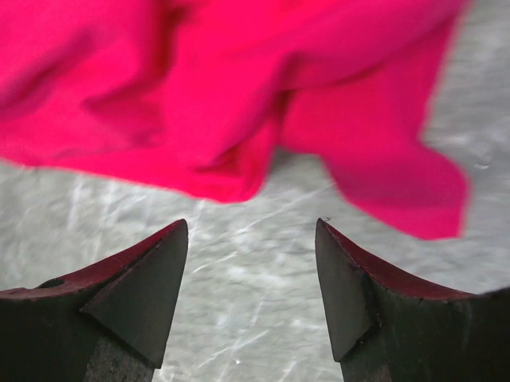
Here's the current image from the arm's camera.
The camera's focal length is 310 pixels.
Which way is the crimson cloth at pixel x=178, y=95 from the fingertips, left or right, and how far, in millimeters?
Seen from the wrist camera, the crimson cloth at pixel x=178, y=95 is offset from the fingertips by 42 millimeters left.
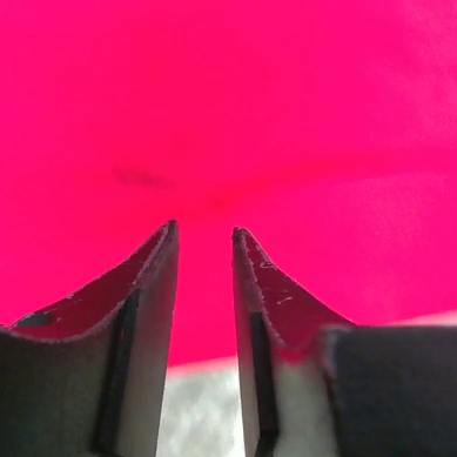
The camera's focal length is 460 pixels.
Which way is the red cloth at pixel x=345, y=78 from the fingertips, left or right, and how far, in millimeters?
Seen from the wrist camera, the red cloth at pixel x=345, y=78 is offset from the fingertips by 74 millimeters right.
